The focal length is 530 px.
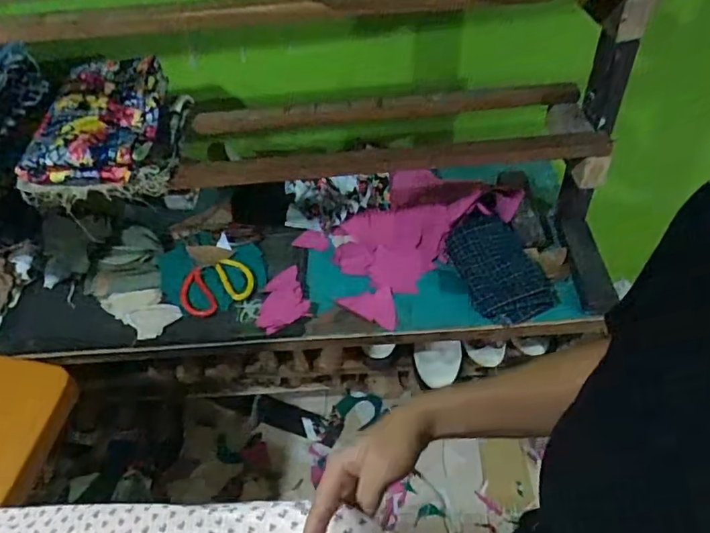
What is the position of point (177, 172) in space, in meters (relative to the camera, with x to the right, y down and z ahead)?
(-0.268, -0.143, 0.807)

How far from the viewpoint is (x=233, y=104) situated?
3.640 ft

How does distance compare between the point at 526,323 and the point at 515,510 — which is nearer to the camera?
the point at 526,323

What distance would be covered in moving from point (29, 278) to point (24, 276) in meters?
0.010

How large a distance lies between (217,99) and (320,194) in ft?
0.955

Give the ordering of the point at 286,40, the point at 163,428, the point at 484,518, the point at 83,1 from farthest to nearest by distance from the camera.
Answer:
the point at 163,428 → the point at 484,518 → the point at 286,40 → the point at 83,1

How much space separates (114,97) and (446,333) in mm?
676

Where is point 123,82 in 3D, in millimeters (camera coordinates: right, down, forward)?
(-381, -302, 876)

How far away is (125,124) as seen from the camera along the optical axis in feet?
2.749

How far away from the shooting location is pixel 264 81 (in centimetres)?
104.7

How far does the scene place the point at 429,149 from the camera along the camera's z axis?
79.2 cm

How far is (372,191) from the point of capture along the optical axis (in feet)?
3.456

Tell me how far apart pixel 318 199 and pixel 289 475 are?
743 millimetres

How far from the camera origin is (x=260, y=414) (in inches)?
56.53

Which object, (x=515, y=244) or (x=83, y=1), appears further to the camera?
(x=515, y=244)

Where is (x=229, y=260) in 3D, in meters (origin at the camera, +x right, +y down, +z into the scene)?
(-0.232, -0.012, 0.990)

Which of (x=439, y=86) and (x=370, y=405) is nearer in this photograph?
(x=439, y=86)

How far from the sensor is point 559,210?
99.2 cm

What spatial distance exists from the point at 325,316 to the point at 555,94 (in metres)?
0.549

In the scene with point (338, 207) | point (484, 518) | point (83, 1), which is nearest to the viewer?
point (83, 1)

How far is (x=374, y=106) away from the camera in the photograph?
89.5 cm

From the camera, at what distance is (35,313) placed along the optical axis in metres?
0.985

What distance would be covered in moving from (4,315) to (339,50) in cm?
79.5
